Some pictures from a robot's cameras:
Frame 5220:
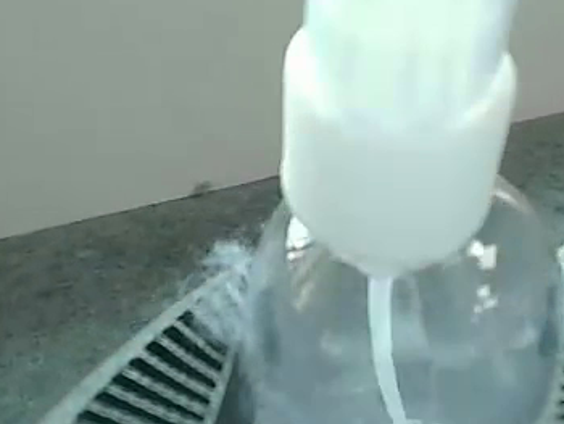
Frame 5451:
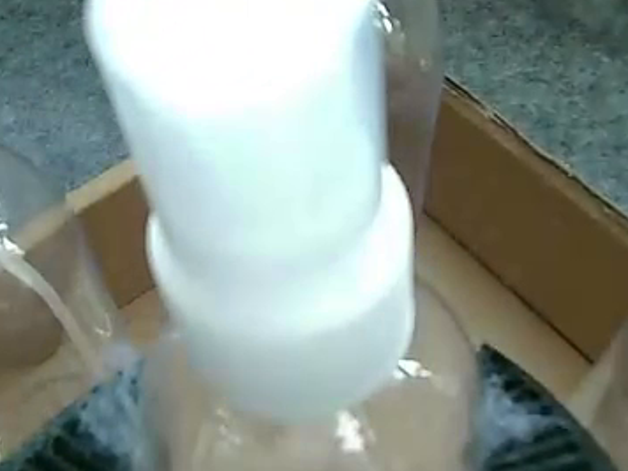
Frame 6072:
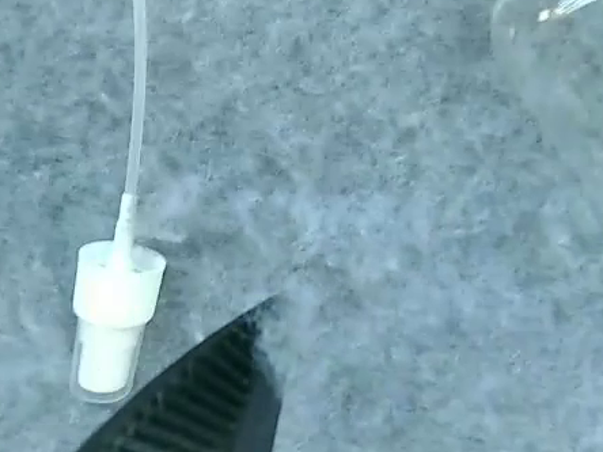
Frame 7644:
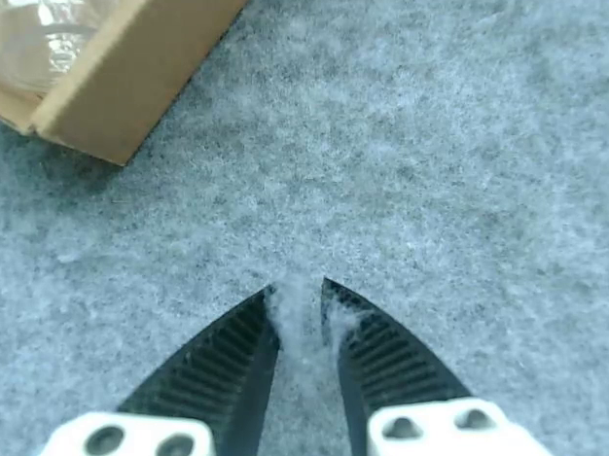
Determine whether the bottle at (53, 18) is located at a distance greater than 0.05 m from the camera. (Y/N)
Y
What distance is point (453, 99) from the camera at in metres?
About 0.132 m from the camera.
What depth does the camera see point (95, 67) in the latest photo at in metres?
Point (95, 67) in the latest photo sits about 0.100 m away.
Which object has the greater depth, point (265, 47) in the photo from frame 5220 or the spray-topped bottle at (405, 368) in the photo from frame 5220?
Point (265, 47) in the photo from frame 5220 is the farther one.
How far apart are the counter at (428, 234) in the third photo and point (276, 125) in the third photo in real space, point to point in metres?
Best guess: 0.054 m.
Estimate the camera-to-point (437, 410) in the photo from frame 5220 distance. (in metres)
Approximately 0.101 m.
